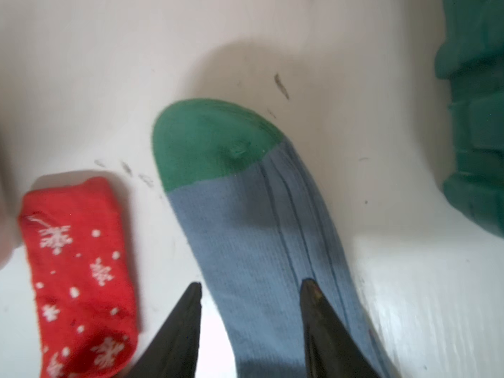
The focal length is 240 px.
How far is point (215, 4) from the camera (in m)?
0.122
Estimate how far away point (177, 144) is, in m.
0.119
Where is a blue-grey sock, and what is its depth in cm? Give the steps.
Pixel: (251, 217)
Opposite edges: (202, 273), (331, 220)
Span in the image = sqrt((331 - 202)**2 + (273 - 220)**2) = 139 px
True span ~ 7.2 cm
Depth = focal length * true span / span in the image = 240 * 7.2 / 139 = 12.4 cm
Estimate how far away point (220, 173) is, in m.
0.117
